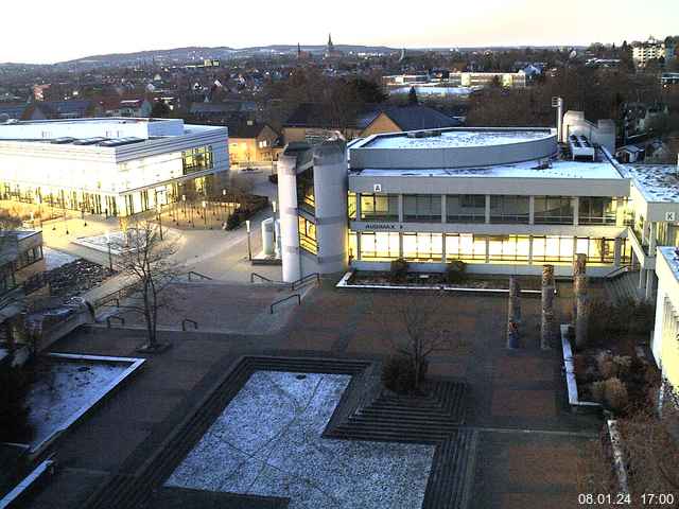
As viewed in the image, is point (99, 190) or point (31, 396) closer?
point (31, 396)

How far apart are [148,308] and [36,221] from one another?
34.9m

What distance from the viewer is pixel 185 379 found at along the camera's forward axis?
94.2ft

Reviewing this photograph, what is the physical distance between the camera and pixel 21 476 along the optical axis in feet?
73.5

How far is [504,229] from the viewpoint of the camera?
39625 mm

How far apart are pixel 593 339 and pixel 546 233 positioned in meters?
10.4

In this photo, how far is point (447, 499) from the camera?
20.8 m

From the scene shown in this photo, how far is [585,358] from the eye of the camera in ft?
92.0

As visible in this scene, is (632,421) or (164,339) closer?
(632,421)

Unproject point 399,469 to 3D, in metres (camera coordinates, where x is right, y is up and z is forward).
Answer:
(1.78, -6.37, 22.36)

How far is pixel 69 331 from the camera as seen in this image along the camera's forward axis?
3434cm

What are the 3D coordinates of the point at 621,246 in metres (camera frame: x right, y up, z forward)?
(14.35, 0.41, 38.44)

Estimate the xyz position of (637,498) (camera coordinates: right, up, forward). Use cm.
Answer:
(593, -487, 1502)

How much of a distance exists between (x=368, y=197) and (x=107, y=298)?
15021 mm

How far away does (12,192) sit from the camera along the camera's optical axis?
70.8m

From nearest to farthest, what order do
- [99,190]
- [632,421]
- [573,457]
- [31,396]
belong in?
[632,421] < [573,457] < [31,396] < [99,190]

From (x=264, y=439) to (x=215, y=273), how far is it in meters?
21.3

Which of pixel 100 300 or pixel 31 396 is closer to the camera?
pixel 31 396

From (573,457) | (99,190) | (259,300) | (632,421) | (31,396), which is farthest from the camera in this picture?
(99,190)

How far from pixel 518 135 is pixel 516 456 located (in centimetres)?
3218

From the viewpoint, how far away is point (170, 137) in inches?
2638

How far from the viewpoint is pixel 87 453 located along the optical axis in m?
23.7

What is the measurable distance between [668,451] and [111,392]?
63.1ft
